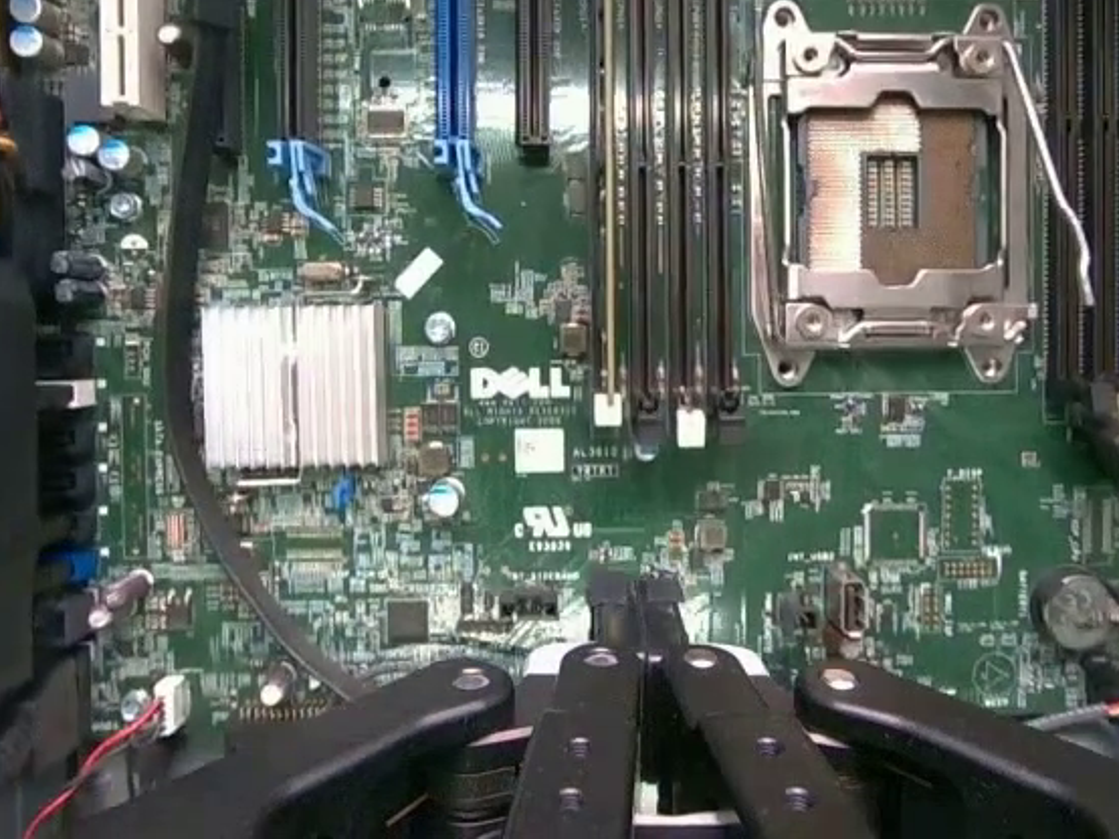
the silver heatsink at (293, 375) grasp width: 4.5 centimeters
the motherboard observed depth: 21.0 centimeters
